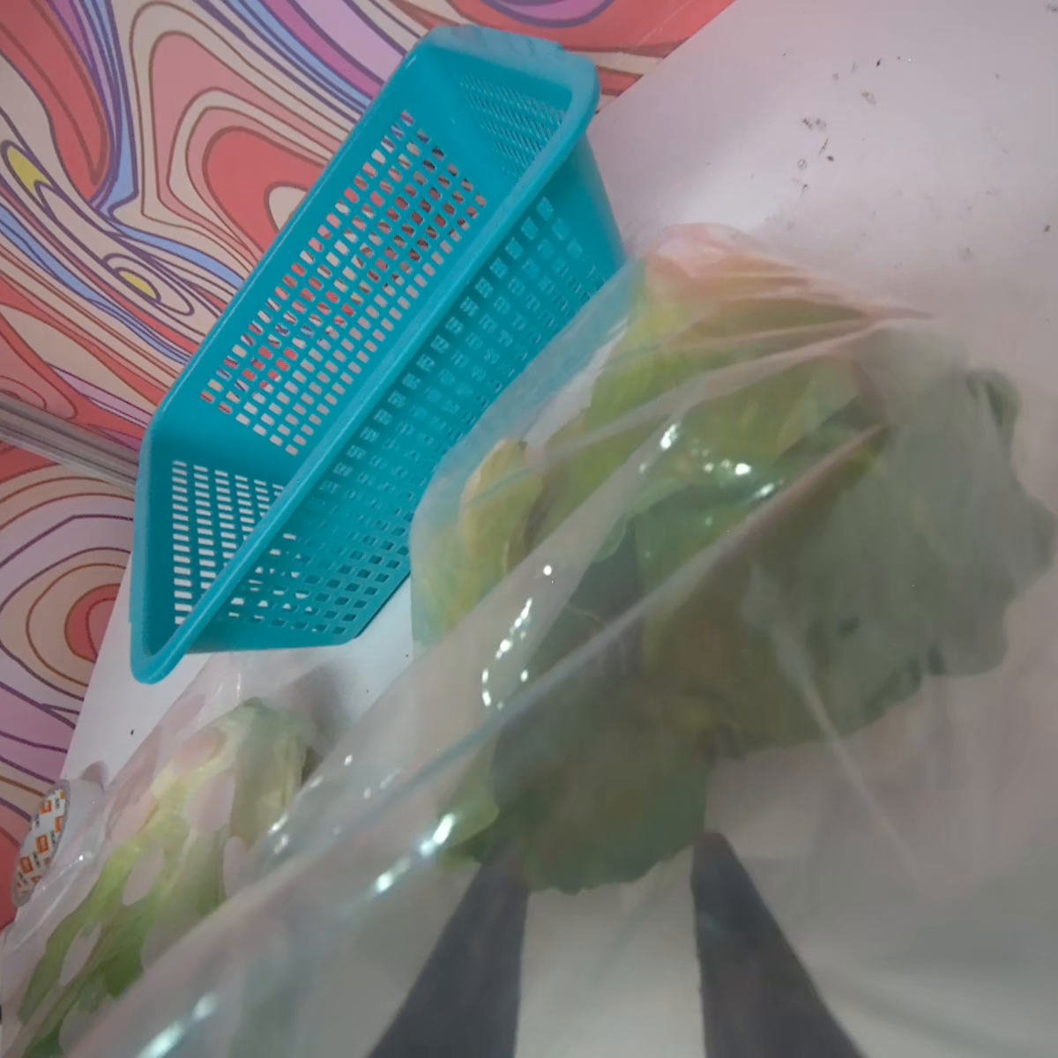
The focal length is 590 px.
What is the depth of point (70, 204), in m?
0.513
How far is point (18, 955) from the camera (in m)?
0.313
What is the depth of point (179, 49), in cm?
43.2
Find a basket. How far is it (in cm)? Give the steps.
Position in the image: (461, 273)
Opposite edges: (154, 681), (579, 58)
Apparent size = √((579 - 154)² + (681 - 58)²) = 754 px
True size ≈ 33.8 cm
Depth = focal length · true size / apparent size = 590 · 33.8 / 754 = 26.4 cm
